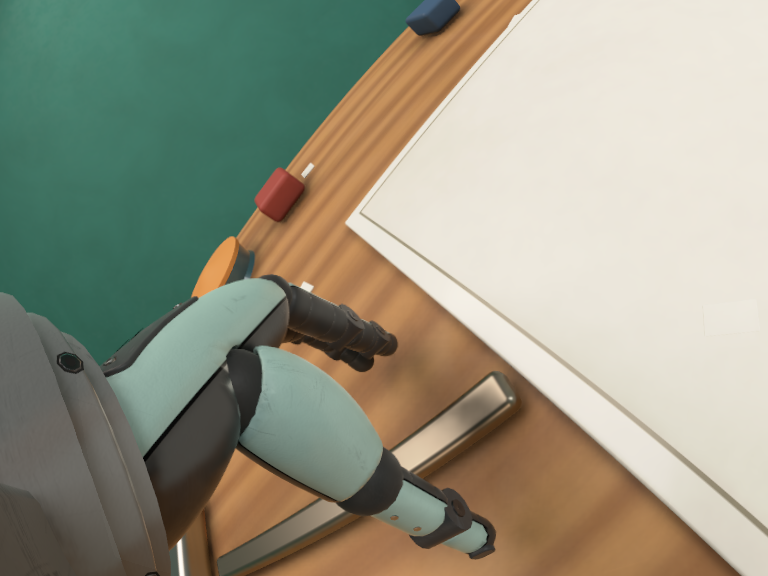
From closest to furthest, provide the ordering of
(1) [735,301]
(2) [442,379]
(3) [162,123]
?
1. (1) [735,301]
2. (2) [442,379]
3. (3) [162,123]

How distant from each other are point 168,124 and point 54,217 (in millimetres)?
800

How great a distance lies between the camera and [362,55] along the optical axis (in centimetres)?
193.5

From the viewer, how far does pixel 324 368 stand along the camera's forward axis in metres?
0.24

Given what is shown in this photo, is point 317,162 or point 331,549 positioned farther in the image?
point 317,162

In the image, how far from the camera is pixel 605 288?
5.31 inches

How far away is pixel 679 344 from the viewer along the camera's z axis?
0.10 metres

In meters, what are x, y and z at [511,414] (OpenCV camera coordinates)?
(0.047, 0.046, 0.136)

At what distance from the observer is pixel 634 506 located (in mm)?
92

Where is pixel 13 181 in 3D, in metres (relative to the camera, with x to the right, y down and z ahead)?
(-1.923, -0.553, 1.376)

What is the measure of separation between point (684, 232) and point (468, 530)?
0.419 feet

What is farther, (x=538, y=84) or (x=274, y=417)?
(x=538, y=84)

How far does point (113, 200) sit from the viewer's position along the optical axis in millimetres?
1699

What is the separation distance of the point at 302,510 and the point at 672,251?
19.9cm

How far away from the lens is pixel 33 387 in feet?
0.10

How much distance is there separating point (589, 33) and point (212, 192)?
2.04m

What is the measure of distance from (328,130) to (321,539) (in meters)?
0.44

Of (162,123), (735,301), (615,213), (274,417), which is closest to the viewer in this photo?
(274,417)

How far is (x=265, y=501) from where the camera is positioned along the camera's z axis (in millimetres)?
214

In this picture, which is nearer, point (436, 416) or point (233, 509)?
point (436, 416)

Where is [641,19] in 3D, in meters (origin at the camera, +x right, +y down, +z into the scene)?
(0.165, -0.172, 0.176)

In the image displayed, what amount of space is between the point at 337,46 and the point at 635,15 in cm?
205.7

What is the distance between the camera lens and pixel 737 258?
0.325 feet
